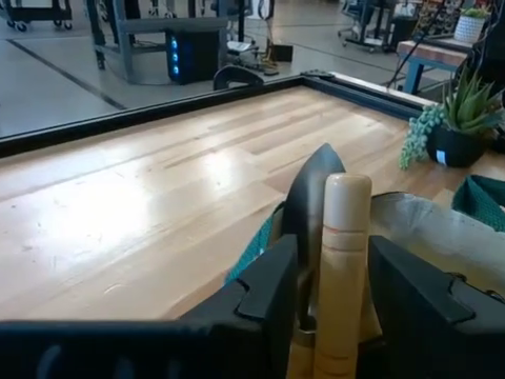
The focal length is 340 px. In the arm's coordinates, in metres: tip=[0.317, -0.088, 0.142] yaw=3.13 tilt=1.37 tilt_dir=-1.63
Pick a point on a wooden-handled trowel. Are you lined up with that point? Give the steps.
Wooden-handled trowel: at (342, 247)
Spot straight below the gripper: (331, 251)
Offset right in the picture ≈ 0.002 m
Offset up in the picture ≈ -0.005 m
Picture right, in the arm's axes = (cos(yaw), sin(yaw)) = (cos(3.13), sin(3.13)) = (-1.000, 0.012)
Picture up, in the arm's axes = (-sin(yaw), cos(yaw)) = (-0.012, -1.000)
Move = offset right · picture right + offset up · picture up = 0.002 · (-1.000, 0.012) + (-0.005) · (-0.012, -1.000) = (-0.002, 0.005) m
New position = tip + move = (0.317, -0.088) + (-0.002, 0.005) = (0.315, -0.083) m
Length of the move = √((-0.002)² + 0.005²) = 0.005 m
Lined up (within 0.02 m)? 0.005 < 0.02, so yes
